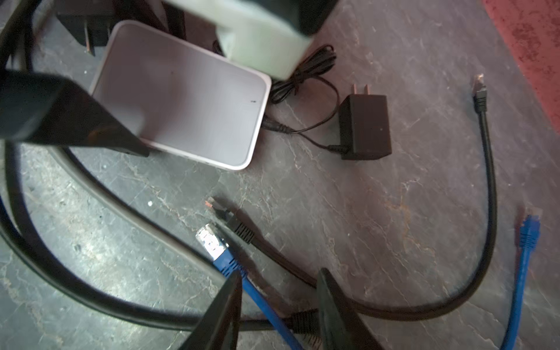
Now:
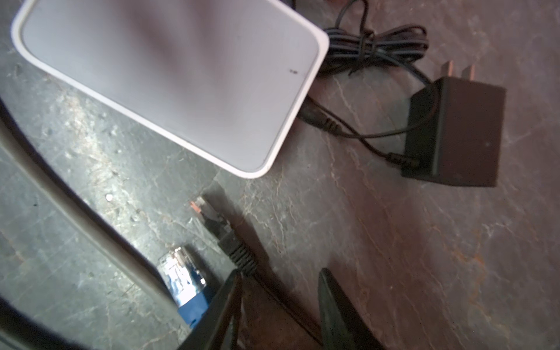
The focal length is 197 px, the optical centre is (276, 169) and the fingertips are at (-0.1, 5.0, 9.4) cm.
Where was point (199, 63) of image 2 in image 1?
[194, 105]
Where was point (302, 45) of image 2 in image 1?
[254, 84]
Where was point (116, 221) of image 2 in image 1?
[157, 218]
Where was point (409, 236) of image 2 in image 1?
[354, 198]
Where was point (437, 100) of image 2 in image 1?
[349, 108]
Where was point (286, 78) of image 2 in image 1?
[249, 106]
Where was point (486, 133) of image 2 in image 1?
[379, 123]
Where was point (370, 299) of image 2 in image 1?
[335, 245]
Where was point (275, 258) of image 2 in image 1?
[267, 227]
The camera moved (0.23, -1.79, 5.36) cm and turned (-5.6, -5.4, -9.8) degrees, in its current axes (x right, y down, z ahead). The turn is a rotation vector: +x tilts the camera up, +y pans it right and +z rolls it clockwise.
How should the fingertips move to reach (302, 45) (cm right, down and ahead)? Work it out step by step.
Same point in image 1: (254, 84)
Lens distortion: small, but non-square pixels can throw off triangulation
Depth ≈ 8.6 cm
Right of the camera ≈ 1.1 cm
Down from the camera ≈ -5.1 cm
From the fingertips = (right, down, depth) − fingertips = (1.1, -5.1, 8.6) − (-0.1, 5.0, 9.4) = (1.2, -10.1, -0.8) cm
Between the fingers? no
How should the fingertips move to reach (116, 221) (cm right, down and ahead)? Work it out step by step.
Same point in image 1: (157, 218)
Lens distortion: small
Without the rotation = (157, 218) rotated by (5.6, 5.4, 9.8) degrees = (178, 178)
Shift in x = 178 − 116 = 62 px
Pixels from centre = 178 − 276 = -98 px
Depth = (focal length × move right − pixels from centre × move ahead) / shift = (197 × 0.23 − (-98) × 5.36) / 62 = (45.31 − (-525.28)) / 62 = 570.59 / 62 = 9.2 cm
Right of the camera = (x − centre x) × depth / focal length = (116 − 276) × 9.2 / 197 = -7.5 cm
Down from the camera = (y − centre y) × depth / focal length = (221 − 169) × 9.2 / 197 = 2.4 cm
From the fingertips = (right, down, depth) − fingertips = (-7.5, 2.4, 9.2) − (-0.1, 5.0, 9.4) = (-7.4, -2.6, -0.2) cm
Between the fingers? no
